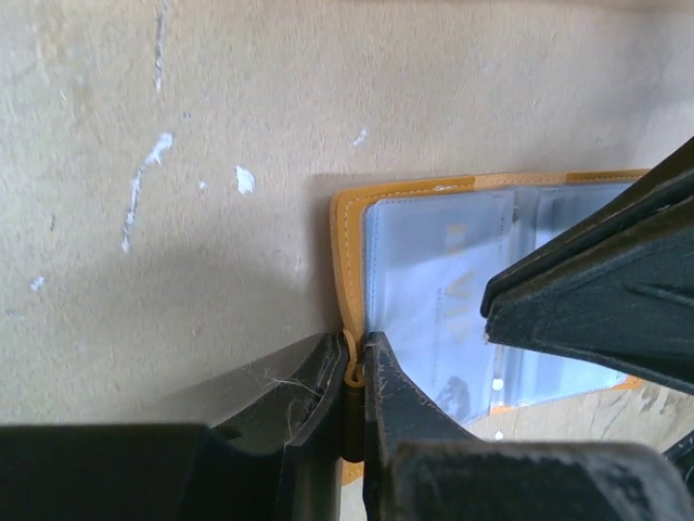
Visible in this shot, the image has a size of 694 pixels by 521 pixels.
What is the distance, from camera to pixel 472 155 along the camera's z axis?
16.2 centimetres

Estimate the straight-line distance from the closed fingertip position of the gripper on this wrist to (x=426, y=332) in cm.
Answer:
2.5

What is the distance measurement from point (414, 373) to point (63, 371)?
3.97 inches

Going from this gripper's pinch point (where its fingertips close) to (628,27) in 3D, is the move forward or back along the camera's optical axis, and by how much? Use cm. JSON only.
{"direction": "forward", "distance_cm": 3.5}

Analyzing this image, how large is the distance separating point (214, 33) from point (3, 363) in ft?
0.300

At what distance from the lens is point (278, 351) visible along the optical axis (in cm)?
14.5

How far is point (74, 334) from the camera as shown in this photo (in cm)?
11.7

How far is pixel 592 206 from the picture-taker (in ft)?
0.568

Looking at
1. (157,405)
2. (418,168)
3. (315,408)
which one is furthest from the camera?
(418,168)

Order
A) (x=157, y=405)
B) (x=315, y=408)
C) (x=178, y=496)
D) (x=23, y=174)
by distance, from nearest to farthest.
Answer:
1. (x=178, y=496)
2. (x=315, y=408)
3. (x=23, y=174)
4. (x=157, y=405)

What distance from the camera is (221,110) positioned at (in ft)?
0.394

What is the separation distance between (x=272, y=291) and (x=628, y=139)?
6.85 inches

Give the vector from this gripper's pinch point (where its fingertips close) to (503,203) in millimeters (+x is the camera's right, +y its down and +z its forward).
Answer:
(50, -46, 8)

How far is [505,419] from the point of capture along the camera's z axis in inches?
8.17

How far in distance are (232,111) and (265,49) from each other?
0.059 feet

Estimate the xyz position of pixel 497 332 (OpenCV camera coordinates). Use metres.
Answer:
(0.039, 0.019, 0.119)

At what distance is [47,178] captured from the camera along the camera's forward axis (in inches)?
4.22

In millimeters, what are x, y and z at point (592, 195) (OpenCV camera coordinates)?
(94, -25, 172)

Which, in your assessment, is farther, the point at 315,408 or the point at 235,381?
the point at 235,381

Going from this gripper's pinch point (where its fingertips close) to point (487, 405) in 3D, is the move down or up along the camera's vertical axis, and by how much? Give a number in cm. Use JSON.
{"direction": "down", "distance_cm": 3.0}

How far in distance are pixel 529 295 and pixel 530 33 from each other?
104 mm

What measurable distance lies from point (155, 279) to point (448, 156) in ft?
0.323

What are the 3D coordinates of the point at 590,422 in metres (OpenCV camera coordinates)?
(0.136, 0.090, 0.248)

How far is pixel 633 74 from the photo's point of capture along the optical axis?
19.2 centimetres

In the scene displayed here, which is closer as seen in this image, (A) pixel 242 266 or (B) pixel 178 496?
(B) pixel 178 496

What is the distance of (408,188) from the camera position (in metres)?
0.147
